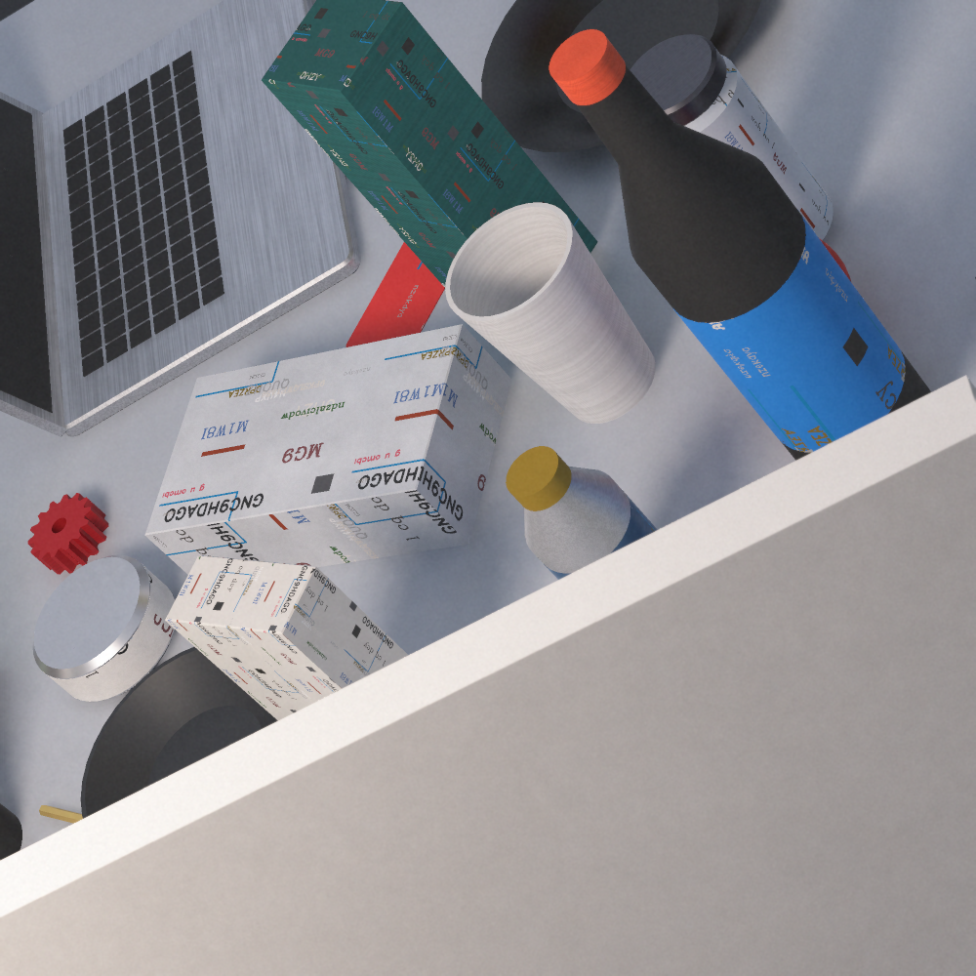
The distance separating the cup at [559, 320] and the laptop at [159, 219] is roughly 0.48 metres.
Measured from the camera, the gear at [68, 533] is 1.81 metres away.
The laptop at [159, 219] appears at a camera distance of 1.96 metres.
